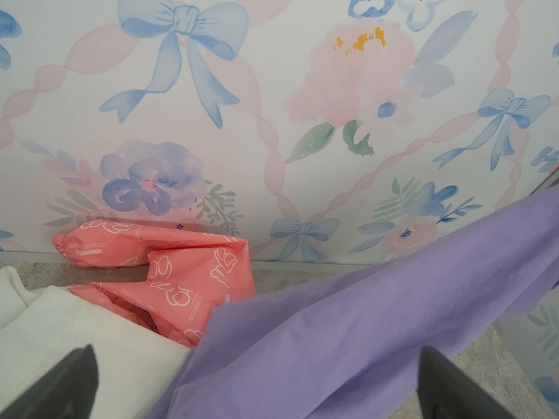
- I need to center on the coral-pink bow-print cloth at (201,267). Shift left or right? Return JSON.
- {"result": "left"}
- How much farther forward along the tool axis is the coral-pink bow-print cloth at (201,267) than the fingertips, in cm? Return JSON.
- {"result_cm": 28.1}
